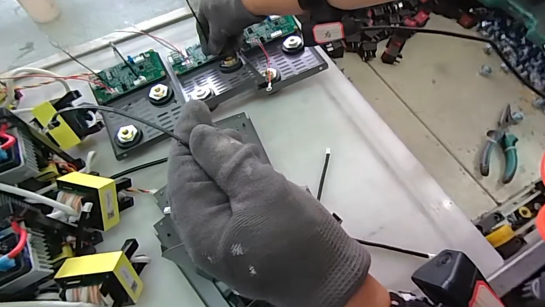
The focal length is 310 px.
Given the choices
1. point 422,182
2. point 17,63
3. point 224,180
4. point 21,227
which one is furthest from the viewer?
point 17,63

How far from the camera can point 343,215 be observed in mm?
414

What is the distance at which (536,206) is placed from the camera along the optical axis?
49.1 cm

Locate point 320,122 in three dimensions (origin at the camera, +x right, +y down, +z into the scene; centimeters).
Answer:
(7.4, -4.8, 48.2)

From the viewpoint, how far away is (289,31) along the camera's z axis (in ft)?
1.786

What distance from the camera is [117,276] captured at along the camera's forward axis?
12.51 inches

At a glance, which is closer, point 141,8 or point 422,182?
point 422,182

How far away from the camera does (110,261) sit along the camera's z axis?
317mm

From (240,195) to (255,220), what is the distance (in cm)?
1.5

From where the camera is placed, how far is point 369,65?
0.633 m

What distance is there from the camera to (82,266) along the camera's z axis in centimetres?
31.9

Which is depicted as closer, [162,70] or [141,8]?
[162,70]

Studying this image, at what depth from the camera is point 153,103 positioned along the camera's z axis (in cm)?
48.1

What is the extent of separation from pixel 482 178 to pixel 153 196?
1.687 ft

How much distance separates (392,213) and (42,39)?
67.1cm

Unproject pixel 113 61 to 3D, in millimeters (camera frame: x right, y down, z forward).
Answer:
(-286, -165, 564)

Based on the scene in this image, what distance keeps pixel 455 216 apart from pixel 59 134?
0.535 m

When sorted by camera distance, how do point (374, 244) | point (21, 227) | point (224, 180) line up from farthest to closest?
1. point (374, 244)
2. point (21, 227)
3. point (224, 180)

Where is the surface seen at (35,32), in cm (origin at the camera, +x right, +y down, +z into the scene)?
(-44.3, -22.6, 58.6)

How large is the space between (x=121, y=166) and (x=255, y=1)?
29.3 centimetres

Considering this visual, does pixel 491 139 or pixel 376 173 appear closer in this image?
pixel 376 173

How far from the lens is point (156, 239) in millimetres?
397

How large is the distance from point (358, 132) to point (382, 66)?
23.6cm
